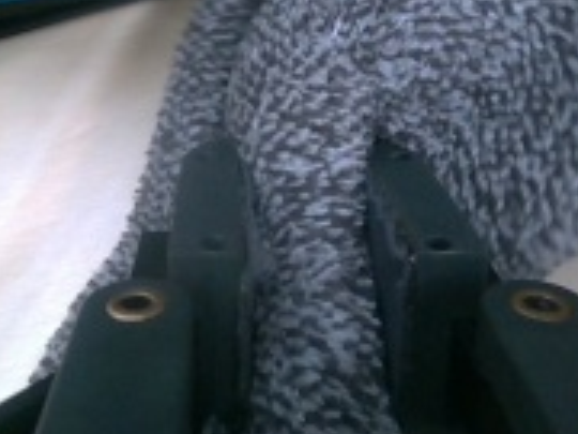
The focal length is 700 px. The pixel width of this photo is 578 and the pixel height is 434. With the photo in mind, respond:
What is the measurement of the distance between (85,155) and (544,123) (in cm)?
8.8

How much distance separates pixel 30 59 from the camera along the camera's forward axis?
0.141 metres

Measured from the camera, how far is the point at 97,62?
0.143 m

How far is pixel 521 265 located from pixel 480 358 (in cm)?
2.4

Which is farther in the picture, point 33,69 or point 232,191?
point 33,69

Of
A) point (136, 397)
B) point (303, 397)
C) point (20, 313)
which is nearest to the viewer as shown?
point (136, 397)

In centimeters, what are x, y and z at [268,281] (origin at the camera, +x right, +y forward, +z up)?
(-0.3, 8.3, -0.7)

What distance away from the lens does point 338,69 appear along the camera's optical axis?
9.0cm

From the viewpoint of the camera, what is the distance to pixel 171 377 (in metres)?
0.060

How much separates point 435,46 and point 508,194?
21 millimetres

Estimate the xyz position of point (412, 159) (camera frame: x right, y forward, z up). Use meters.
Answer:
(0.015, 0.087, 0.007)

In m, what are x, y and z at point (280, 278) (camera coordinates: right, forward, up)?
(-0.001, 0.083, -0.007)

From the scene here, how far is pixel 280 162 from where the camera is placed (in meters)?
0.088

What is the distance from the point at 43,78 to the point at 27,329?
5.1 centimetres

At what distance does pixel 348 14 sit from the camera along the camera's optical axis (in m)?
0.092

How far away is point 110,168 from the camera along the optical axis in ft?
0.449

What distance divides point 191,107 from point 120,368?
49mm

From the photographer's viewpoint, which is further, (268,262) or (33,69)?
(33,69)

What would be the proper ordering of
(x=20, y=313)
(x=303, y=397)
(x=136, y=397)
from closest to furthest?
(x=136, y=397)
(x=303, y=397)
(x=20, y=313)

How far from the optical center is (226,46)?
10.1 centimetres

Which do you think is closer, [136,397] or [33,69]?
[136,397]

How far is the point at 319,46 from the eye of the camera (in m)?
0.091
